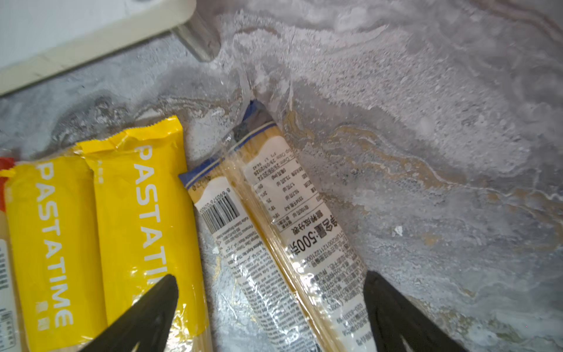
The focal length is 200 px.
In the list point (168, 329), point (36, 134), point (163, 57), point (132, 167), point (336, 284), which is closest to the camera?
point (168, 329)

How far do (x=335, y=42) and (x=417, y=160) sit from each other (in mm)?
103

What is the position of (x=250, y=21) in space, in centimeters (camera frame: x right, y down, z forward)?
(-1.4, -11.8, 16.3)

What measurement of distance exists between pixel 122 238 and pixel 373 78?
0.732ft

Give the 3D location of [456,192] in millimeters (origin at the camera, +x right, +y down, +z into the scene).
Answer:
(131, 13, 135)

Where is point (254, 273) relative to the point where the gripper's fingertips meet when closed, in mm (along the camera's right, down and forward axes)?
(-8, 16, 43)

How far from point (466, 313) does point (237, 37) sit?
25.5 cm

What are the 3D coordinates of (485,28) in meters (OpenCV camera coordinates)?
(0.148, -0.091, 0.133)

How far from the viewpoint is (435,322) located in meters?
0.136

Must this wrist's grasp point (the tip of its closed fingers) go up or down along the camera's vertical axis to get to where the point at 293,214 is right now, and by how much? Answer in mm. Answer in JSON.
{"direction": "up", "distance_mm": 25}

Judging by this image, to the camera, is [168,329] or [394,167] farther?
[394,167]

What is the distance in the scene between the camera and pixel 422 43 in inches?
5.52

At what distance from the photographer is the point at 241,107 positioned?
16.4 centimetres

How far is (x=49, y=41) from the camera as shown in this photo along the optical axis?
0.119m

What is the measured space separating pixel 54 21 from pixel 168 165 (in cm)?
10.2

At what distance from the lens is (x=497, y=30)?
13.2 cm

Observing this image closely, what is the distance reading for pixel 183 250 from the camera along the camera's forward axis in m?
0.155

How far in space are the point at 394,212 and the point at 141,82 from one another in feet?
0.782

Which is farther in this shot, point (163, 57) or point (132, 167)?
point (163, 57)

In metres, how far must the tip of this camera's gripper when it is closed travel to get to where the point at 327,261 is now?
0.051

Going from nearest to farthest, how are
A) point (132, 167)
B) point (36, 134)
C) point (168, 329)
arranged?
1. point (168, 329)
2. point (132, 167)
3. point (36, 134)

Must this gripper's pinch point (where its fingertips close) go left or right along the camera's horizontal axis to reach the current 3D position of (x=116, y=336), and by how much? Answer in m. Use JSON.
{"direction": "left", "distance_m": 0.046}

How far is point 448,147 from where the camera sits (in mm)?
136

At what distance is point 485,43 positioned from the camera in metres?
0.133

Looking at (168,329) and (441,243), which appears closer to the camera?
(168,329)

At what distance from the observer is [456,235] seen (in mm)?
135

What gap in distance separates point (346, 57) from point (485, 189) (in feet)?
0.420
